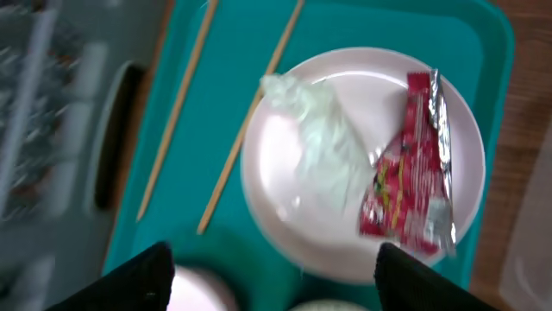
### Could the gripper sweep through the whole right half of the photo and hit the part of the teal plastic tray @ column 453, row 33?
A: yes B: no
A

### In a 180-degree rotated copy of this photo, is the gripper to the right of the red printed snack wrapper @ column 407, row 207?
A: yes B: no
A

